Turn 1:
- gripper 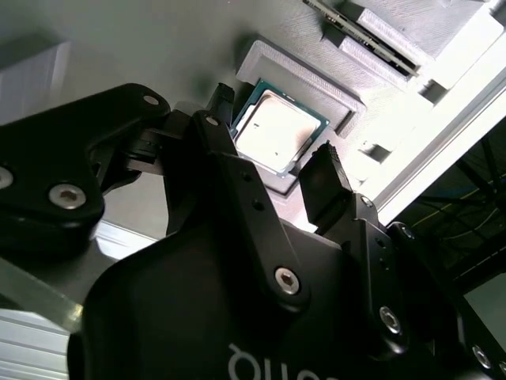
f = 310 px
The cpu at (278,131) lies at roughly fourteen centimetres from the camera.
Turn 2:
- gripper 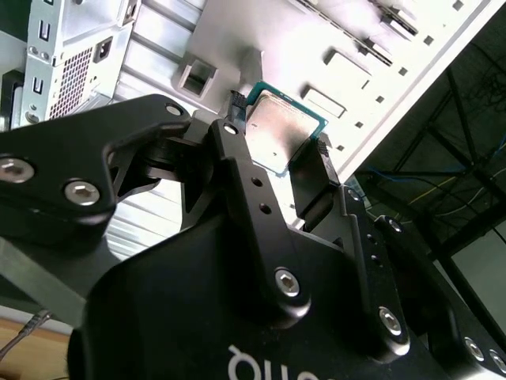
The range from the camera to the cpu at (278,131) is fifteen centimetres.
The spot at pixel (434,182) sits one hundred forty-seven centimetres from the camera.
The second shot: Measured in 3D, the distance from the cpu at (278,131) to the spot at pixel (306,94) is twenty-four centimetres.
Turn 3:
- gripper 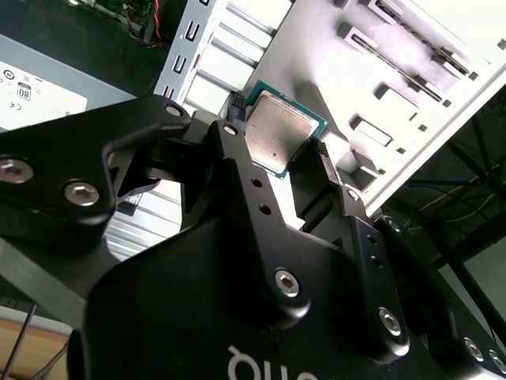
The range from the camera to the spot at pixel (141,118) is ten centimetres.
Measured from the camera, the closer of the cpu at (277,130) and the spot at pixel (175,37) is the cpu at (277,130).
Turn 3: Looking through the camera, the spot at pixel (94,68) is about thirty-three centimetres away.
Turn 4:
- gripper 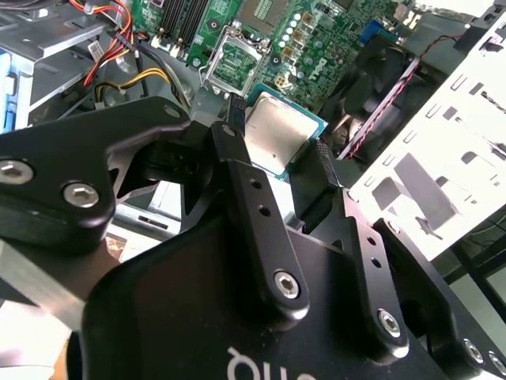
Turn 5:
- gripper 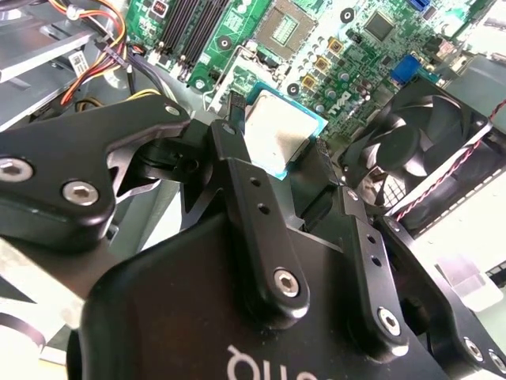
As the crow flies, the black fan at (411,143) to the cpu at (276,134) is eleven centimetres.
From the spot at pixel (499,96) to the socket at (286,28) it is sixteen centimetres.
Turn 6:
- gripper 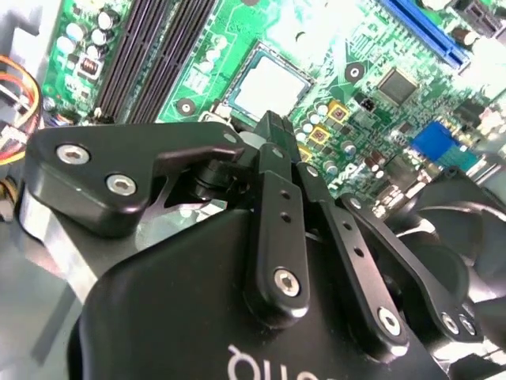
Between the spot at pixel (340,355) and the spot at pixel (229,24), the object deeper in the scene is the spot at pixel (229,24).
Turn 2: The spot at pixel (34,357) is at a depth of one hundred two centimetres.
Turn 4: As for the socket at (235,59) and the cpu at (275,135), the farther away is the socket.
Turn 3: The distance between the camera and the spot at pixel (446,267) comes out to one hundred seventy-three centimetres.
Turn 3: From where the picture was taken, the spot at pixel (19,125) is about twenty-four centimetres away.
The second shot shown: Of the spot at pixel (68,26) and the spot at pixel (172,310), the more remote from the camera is the spot at pixel (68,26).
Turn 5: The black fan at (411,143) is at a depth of twenty-one centimetres.
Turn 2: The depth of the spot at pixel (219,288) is seven centimetres.
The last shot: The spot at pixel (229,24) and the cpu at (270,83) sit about four centimetres from each other.
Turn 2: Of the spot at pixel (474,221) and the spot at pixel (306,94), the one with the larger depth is the spot at pixel (474,221).
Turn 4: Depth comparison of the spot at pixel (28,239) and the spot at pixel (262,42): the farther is the spot at pixel (262,42).
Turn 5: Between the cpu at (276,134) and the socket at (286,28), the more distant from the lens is the socket.
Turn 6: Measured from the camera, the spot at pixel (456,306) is ten centimetres away.
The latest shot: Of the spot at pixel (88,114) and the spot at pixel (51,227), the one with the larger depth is the spot at pixel (88,114).
